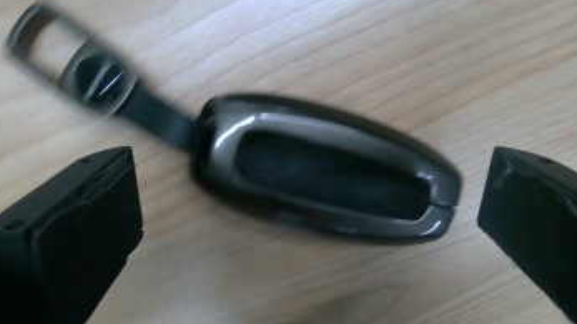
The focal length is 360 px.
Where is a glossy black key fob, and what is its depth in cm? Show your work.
Position in the image: (313, 166)
Endpoints: (199, 140), (457, 197)
Apparent span = sqrt((457 - 199)^2 + (197 - 140)^2) = 264 px
Actual span: about 8.7 cm
Depth = focal length * actual span / apparent span = 360 * 8.7 / 264 = 11.9 cm
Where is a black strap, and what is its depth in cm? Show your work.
Position in the image: (152, 113)
Endpoints: (128, 100), (195, 136)
Apparent span = sqrt((195 - 128)^2 + (136 - 100)^2) = 76 px
Actual span: about 2.3 cm
Depth = focal length * actual span / apparent span = 360 * 2.3 / 76 = 10.9 cm
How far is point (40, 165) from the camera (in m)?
0.12
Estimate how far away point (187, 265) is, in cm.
13.2
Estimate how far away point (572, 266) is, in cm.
6.8
